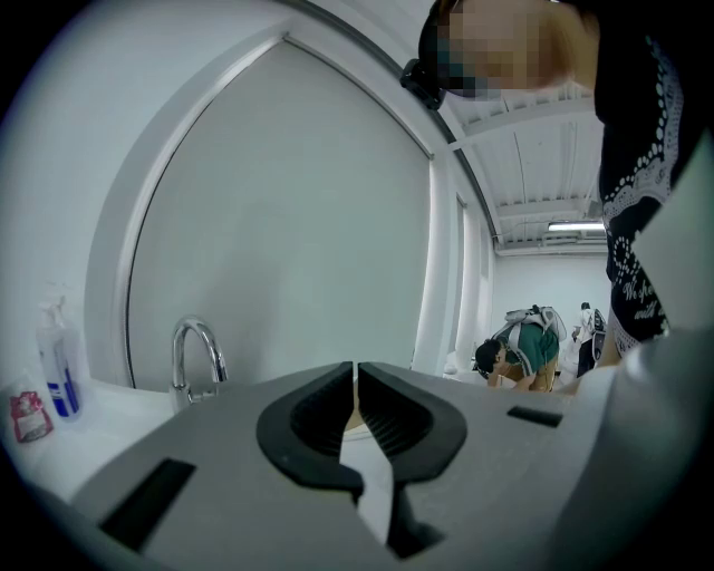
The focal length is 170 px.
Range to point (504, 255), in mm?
About 3132 millimetres
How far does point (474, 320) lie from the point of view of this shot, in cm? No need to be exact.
About 188 centimetres
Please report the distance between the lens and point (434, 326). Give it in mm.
About 1193 millimetres
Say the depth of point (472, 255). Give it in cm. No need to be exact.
About 200 centimetres
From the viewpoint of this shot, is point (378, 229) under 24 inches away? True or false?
False
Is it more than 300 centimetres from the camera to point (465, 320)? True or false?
False
